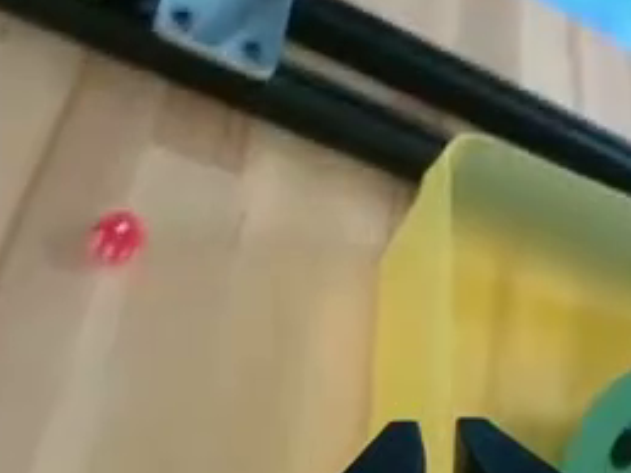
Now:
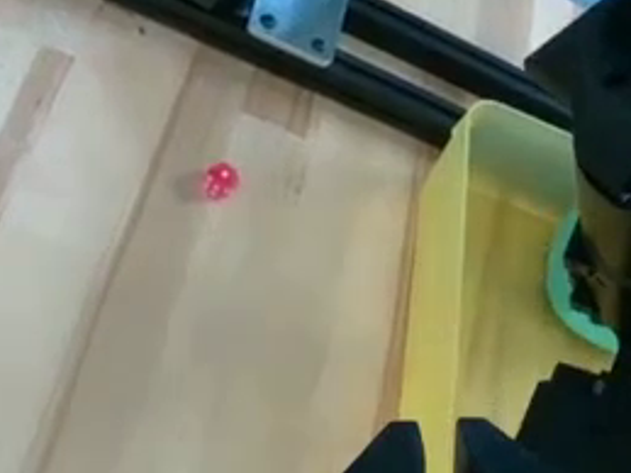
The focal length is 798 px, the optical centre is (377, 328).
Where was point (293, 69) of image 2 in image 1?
[220, 83]
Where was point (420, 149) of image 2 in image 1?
[394, 193]
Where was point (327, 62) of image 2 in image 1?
[267, 72]
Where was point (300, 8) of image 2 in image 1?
[228, 2]
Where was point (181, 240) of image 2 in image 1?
[56, 325]
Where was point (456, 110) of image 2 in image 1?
[440, 137]
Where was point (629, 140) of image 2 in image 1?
moved
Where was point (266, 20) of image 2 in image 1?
[181, 17]
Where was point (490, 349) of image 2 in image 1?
hidden
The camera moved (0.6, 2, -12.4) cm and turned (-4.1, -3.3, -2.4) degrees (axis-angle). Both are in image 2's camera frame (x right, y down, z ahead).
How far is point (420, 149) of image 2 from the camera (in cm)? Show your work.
Match in image 1: (394, 193)
Lens distortion: small
Corrected for the turn = (394, 193) rotated by (4.1, 3.3, 2.4) degrees = (448, 135)
Parallax in x = 448 − 420 = 28 px
Pixels from centre = 448 − 377 = 71 px
Depth = (focal length × move right − pixels from centre × move ahead) ÷ parallax = (798 × 0.6 − 71 × (-12.4)) ÷ 28 = (478.8 − (-880.4)) ÷ 28 = 1359.2 ÷ 28 = 48.5 cm
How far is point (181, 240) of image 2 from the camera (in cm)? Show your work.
Match in image 1: (56, 325)
Lens distortion: small
Corrected for the turn = (56, 325) rotated by (4.1, 3.3, 2.4) degrees = (109, 256)
Parallax in x = 109 − 181 = -72 px
Pixels from centre = 109 − 377 = -268 px
Depth = (focal length × move right − pixels from centre × move ahead) ÷ parallax = (798 × 0.6 − (-268) × (-12.4)) ÷ (-72) = (478.8 − 3323.2) ÷ (-72) = -2844.4 ÷ (-72) = 39.5 cm
